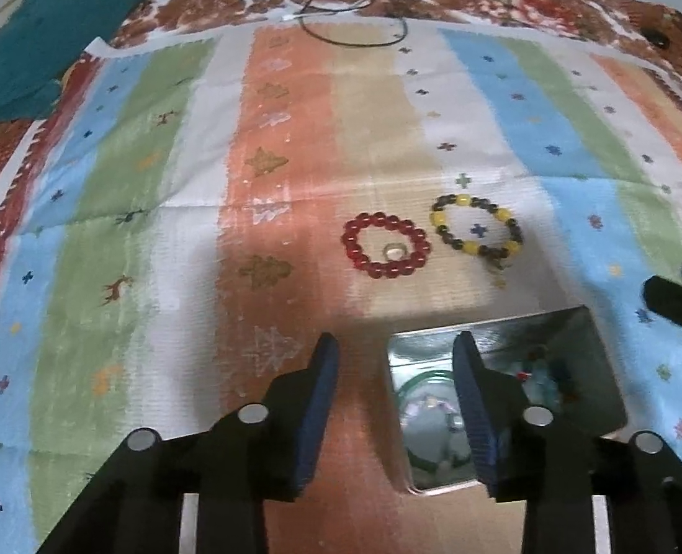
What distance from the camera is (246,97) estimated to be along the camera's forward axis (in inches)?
16.81

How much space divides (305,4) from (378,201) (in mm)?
513

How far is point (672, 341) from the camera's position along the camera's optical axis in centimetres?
25.5

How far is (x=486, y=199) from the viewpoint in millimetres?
341

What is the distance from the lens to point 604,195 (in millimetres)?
349

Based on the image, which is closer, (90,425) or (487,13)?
(90,425)

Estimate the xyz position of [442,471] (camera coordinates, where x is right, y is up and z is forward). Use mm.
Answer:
(63, -129, 222)

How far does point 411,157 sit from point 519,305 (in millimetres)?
186

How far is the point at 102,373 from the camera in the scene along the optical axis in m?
0.25

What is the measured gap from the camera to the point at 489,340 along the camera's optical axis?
0.768 feet

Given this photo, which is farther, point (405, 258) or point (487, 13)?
point (487, 13)

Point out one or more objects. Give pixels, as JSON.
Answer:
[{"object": "pale bracelet", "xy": [430, 401]}]

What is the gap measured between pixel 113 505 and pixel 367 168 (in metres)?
0.35

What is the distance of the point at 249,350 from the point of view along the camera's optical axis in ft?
0.86

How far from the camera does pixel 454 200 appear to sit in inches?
13.49

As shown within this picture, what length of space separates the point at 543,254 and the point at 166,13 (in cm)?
80.1

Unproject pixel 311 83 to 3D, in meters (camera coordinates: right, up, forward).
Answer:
(-0.044, 0.245, 0.443)

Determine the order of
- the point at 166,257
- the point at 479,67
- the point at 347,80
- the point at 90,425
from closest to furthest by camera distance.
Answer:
the point at 90,425 < the point at 166,257 < the point at 347,80 < the point at 479,67
